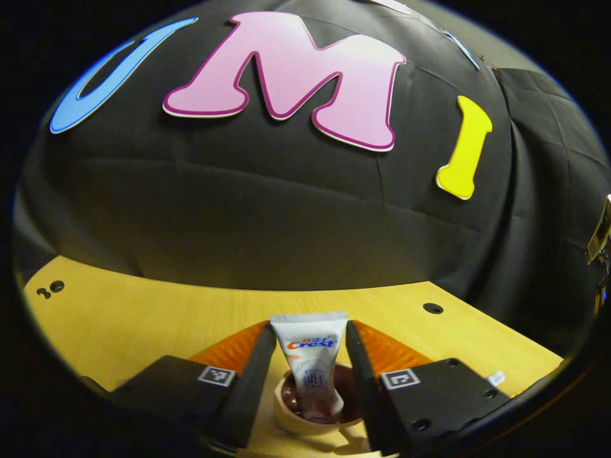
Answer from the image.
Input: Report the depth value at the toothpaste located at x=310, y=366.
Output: 11.2 cm
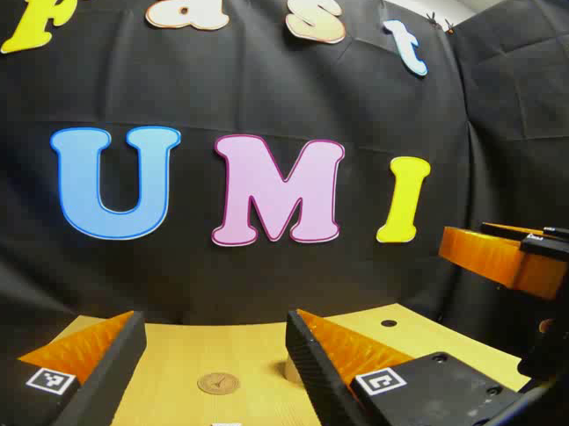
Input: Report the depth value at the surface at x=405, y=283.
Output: 92.8 cm
